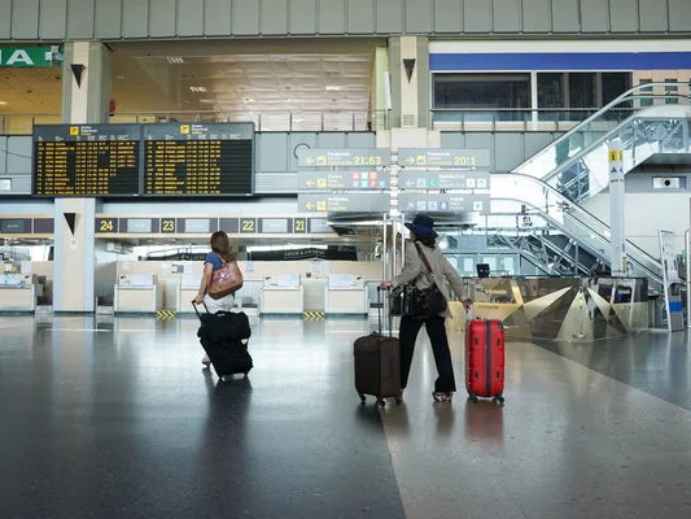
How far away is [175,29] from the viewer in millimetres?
18659

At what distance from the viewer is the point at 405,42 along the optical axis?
18.5 metres

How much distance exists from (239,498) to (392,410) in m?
2.30

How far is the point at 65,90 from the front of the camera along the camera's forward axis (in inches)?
741

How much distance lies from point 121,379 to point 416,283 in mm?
3118

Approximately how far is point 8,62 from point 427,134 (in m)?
12.2

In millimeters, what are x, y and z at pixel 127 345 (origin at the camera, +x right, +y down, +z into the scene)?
(-3235, 1281, 9984)

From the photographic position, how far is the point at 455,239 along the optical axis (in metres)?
17.2

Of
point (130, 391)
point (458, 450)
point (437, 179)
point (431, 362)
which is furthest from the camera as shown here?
point (437, 179)

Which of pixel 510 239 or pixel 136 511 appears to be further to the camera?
pixel 510 239

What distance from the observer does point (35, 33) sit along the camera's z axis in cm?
1887

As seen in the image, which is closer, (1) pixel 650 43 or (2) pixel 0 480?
(2) pixel 0 480

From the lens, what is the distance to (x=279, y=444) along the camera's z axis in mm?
4024

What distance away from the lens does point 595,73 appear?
19020 mm

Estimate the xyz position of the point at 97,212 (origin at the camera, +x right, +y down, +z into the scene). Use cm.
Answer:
(-694, -133, 1882)

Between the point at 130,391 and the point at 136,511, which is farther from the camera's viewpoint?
the point at 130,391

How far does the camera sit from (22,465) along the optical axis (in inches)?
138

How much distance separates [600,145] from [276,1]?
9.44 metres

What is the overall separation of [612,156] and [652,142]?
199 inches

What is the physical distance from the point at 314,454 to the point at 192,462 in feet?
2.20

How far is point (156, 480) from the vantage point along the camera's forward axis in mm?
3271

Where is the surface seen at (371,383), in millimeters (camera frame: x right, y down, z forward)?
(202, 967, 5290)

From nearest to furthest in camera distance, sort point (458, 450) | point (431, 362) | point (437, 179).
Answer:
1. point (458, 450)
2. point (431, 362)
3. point (437, 179)
